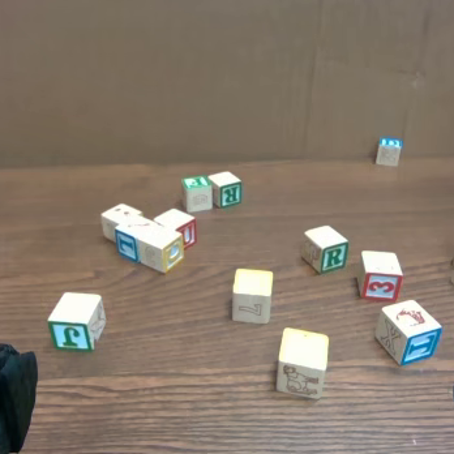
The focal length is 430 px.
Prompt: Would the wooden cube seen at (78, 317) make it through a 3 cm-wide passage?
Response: no

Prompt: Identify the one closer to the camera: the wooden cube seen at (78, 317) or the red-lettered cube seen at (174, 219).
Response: wooden cube

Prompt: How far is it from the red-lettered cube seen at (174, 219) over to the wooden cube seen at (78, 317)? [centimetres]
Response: 14.7

